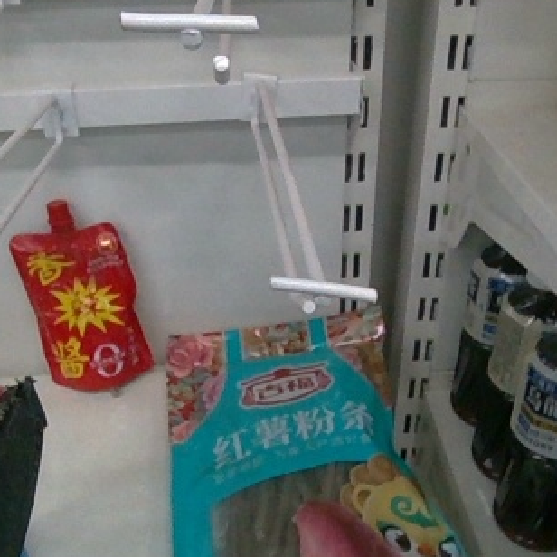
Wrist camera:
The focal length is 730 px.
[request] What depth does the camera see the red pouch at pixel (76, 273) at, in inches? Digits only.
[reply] 24.2
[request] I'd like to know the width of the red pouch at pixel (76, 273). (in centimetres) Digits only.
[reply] 9.0
